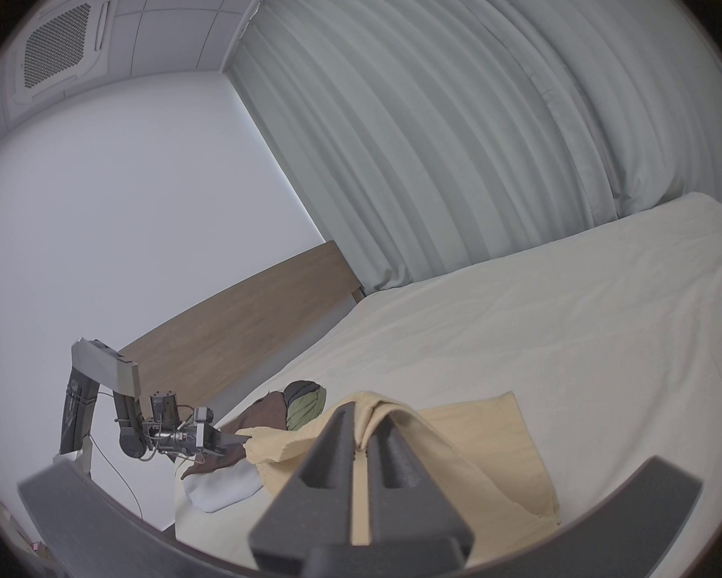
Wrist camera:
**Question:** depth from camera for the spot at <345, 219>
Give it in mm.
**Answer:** Depth: 1324 millimeters.

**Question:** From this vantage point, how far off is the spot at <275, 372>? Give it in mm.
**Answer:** Around 999 millimeters.

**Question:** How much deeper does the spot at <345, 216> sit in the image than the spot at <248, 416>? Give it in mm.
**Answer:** Approximately 753 millimeters.

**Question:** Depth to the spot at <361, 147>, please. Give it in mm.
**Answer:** Estimated at 1066 millimeters.

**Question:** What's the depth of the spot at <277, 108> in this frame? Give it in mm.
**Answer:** Depth: 1170 millimeters.

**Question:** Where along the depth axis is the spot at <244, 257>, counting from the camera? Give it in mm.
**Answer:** It's about 1126 millimeters away.

